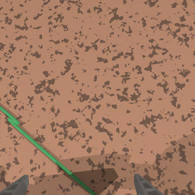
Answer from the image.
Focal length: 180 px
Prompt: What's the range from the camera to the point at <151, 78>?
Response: 16.9 cm

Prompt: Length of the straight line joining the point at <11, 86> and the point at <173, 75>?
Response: 15.6 cm

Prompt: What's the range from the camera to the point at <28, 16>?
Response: 19.1 cm

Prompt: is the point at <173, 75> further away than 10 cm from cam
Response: Yes

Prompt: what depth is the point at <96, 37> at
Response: 18.1 cm

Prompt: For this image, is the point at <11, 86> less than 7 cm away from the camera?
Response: No

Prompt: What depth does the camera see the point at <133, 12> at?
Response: 18.3 cm

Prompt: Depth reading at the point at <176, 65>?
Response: 16.9 cm

